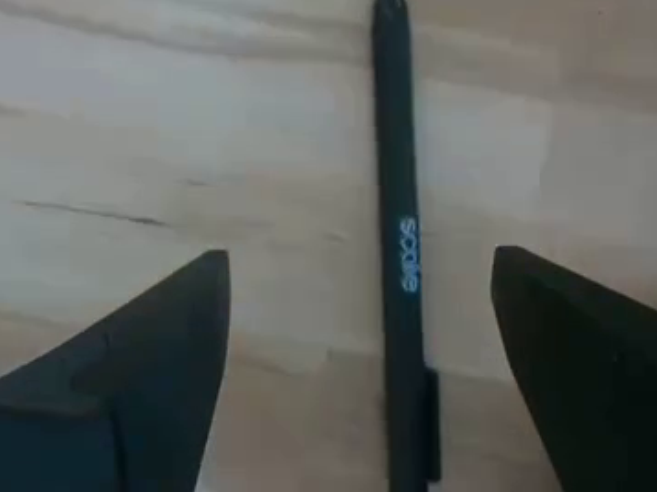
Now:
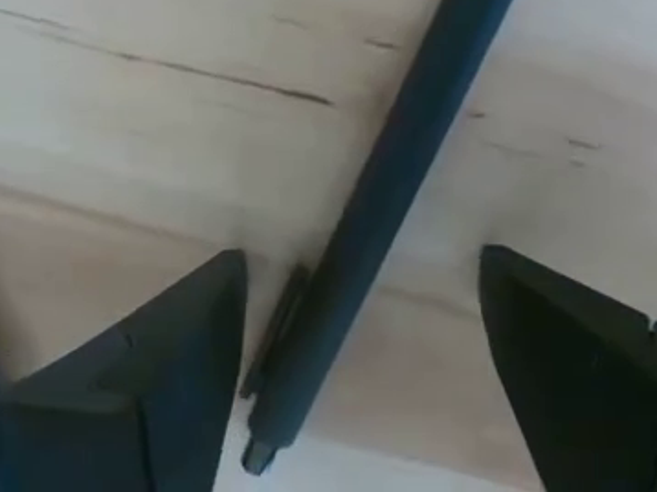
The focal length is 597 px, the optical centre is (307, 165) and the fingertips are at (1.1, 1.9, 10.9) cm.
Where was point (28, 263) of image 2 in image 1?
out of view
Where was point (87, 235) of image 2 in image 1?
[0, 330]
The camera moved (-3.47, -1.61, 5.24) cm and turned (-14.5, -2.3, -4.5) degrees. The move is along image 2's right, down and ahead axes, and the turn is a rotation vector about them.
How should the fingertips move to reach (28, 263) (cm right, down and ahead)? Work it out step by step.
In image 1: out of view, so can't triangulate
Depth ≈ 11.5 cm
Right of the camera = (x − centre x) × depth ÷ focal length = (28 − 307) × 11.5 ÷ 597 = -5.4 cm
Down from the camera = (y − centre y) × depth ÷ focal length = (263 − 165) × 11.5 ÷ 597 = 1.9 cm
From the fingertips = (right, down, depth) − fingertips = (-5.4, 1.9, 11.5) − (1.1, 1.9, 10.9) = (-6.5, 0.0, 0.6) cm
Between the fingers? no
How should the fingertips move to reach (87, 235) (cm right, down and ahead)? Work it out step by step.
In image 1: (0, 330)
Lens distortion: small
Without the rotation = (0, 330) rotated by (14.5, 2.3, 4.5) degrees = (33, 151)
Parallax in y = 151 − 235 = -84 px
Pixels from centre = 151 − 165 = -14 px
Depth = (focal length × move down − pixels from centre × move ahead) ÷ parallax = (597 × (-1.61) − (-14) × 5.24) ÷ (-84) = (-961.17 − (-73.36)) ÷ (-84) = -887.81 ÷ (-84) = 10.6 cm
Right of the camera = (x − centre x) × depth ÷ focal length = (87 − 307) × 10.6 ÷ 597 = -3.9 cm
Down from the camera = (y − centre y) × depth ÷ focal length = (235 − 165) × 10.6 ÷ 597 = 1.2 cm
From the fingertips = (right, down, depth) − fingertips = (-3.9, 1.2, 10.6) − (1.1, 1.9, 10.9) = (-5.0, -0.7, -0.3) cm
Between the fingers? maybe
